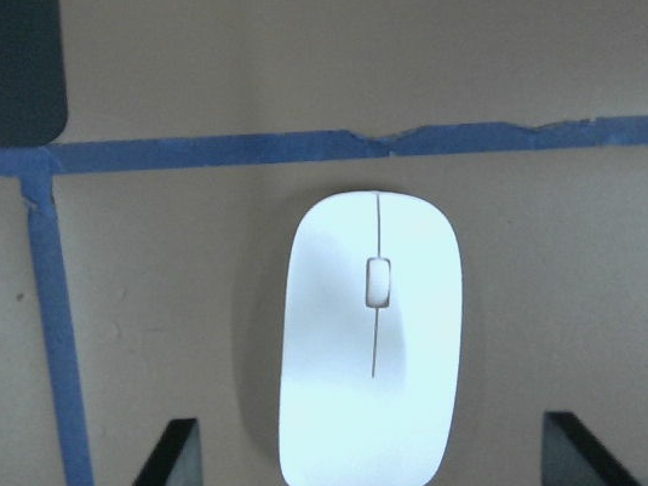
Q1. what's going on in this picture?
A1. a white computer mouse is sitting on a brownish-grey surface marked with strips of blue tape, with part of a dark object in the top left corner.

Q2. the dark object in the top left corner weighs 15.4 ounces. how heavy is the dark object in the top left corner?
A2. 15.4 ounces

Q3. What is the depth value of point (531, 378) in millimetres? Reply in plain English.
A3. From where the picture was taken, point (531, 378) is about 213 mm away.

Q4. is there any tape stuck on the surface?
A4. yes, there is

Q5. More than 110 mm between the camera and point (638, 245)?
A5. Yes.

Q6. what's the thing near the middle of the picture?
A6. it's a white computer mouse with a scroll wheel.

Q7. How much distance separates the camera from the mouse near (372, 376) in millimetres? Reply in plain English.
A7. In camera coordinates, the mouse near (372, 376) has a depth of 199 mm.

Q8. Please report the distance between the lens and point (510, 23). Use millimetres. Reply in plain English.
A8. The depth of point (510, 23) is 182 mm.

